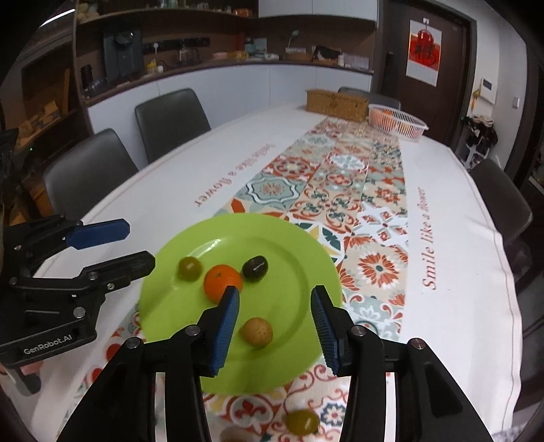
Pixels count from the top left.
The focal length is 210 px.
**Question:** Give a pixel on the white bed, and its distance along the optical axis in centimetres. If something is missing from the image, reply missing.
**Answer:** missing

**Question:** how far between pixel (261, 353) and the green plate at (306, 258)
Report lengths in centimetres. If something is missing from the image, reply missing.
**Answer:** 11.6

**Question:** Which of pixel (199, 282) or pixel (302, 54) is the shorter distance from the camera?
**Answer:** pixel (199, 282)

